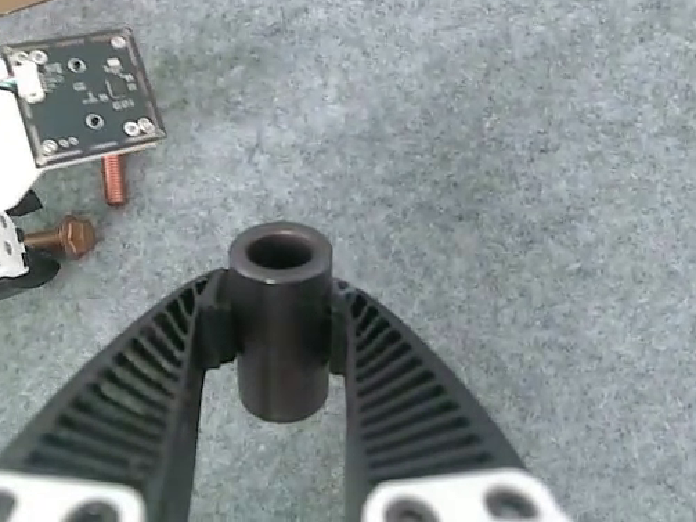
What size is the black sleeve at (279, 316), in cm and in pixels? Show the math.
Real size ≈ 4.3 cm
Opposite edges: (279, 222), (279, 423)
Size in pixels = 423 - 222 = 201 px
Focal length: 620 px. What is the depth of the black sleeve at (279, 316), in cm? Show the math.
Depth = focal length × real size / size in pixels = 620 × 4.3 / 201 = 13.3 cm
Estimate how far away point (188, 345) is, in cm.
10.7
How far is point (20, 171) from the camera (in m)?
0.19
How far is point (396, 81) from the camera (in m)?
0.32
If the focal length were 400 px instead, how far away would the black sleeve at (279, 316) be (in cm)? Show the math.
Depth = focal length × real size / size in pixels = 400 × 4.3 / 201 = 8.6 cm
